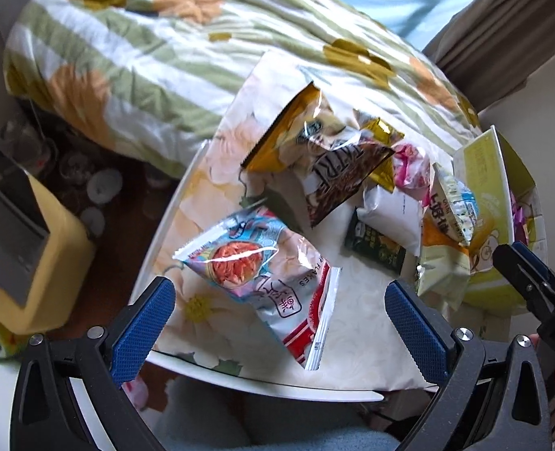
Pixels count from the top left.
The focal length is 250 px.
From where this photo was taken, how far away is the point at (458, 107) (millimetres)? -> 815 mm.
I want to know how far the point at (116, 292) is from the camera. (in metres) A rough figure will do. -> 0.75 m.
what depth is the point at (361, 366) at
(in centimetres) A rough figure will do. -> 24 cm.
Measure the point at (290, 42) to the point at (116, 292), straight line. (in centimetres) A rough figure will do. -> 103 cm.
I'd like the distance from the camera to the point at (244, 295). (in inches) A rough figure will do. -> 7 in.
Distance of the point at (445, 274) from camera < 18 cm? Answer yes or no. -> No.
